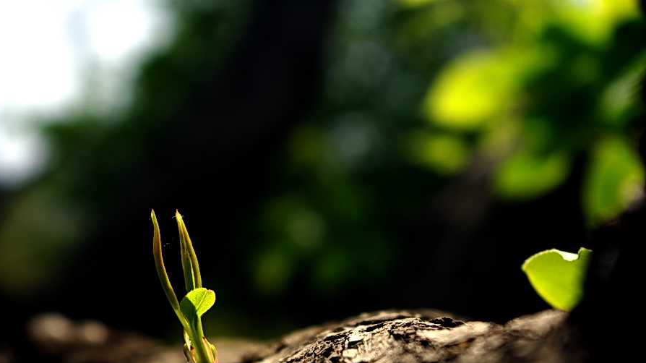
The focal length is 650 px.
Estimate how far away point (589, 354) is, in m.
0.136
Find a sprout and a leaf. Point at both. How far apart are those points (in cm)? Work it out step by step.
Sprout: at (192, 312), depth ≈ 17.4 cm
Leaf: at (558, 276), depth ≈ 18.1 cm
Offset across the image ≈ 10.1 cm
Depth offset = 18.1 - 17.4 = 0.7 cm
Straight-line distance = √(offset across the image² + depth offset²) = √(10.1² + 0.7²) = 10.1 cm
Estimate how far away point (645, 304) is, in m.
0.139
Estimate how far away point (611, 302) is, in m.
0.146
